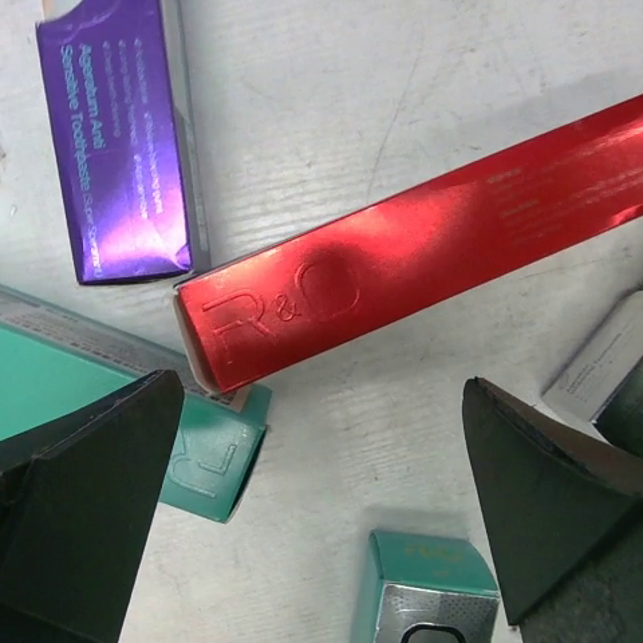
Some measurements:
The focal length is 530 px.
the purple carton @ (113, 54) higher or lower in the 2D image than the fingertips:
higher
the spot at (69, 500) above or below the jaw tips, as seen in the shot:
below
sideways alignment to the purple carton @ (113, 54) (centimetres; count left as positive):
6.7
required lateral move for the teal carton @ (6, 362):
left
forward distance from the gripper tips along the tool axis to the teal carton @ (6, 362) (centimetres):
1.9
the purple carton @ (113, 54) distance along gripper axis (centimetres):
8.9
